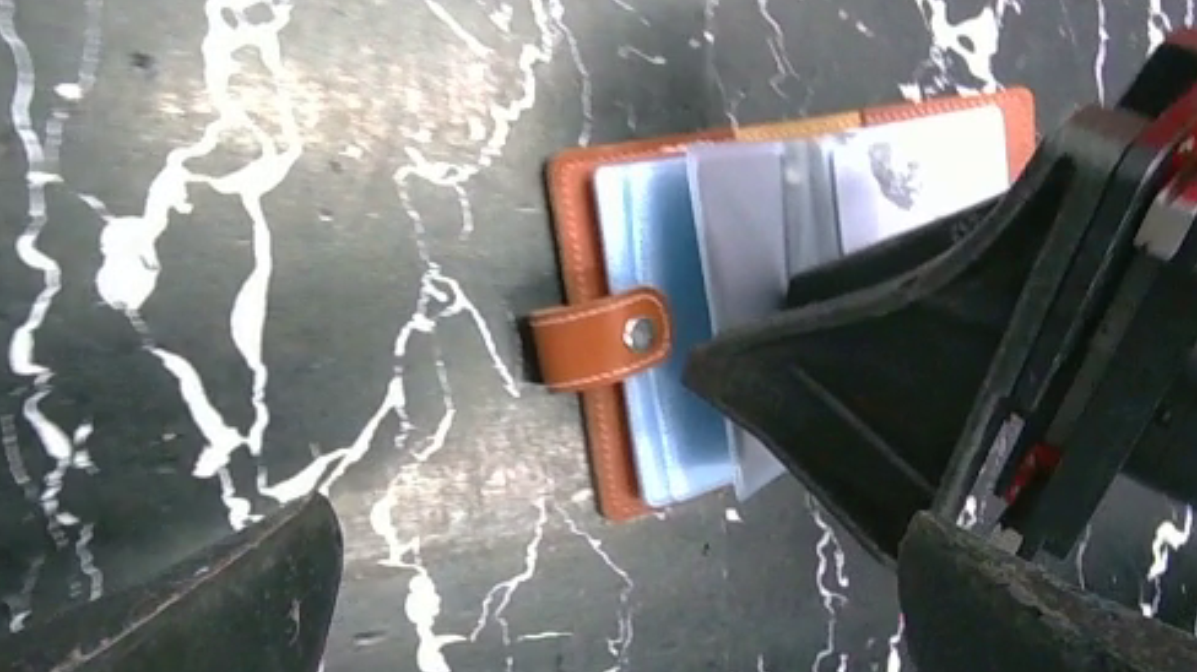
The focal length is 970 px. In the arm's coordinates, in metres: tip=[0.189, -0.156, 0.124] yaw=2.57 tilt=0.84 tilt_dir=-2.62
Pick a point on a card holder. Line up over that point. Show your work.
Card holder: at (607, 337)
Going straight down, the gripper lands at: (421, 420)
Error right in the image ~ 0.041 m
Error up in the image ~ 0.022 m
Image right, in the arm's axes = (cos(yaw), sin(yaw)) = (cos(2.57), sin(2.57)) = (-0.841, 0.541)
Image up, in the arm's axes = (-sin(yaw), cos(yaw)) = (-0.541, -0.841)
Move = error right * image right + error up * image up = 0.041 * (-0.841, 0.541) + 0.022 * (-0.541, -0.841) = (-0.046, 0.004) m
Goal = tip + move = (0.189, -0.156) + (-0.046, 0.004) = (0.143, -0.152) m
Length of the move = sqrt((-0.046)**2 + 0.004**2) = 0.046 m
Lined up before moving (within 0.02 m)? 0.046 >= 0.02, so no
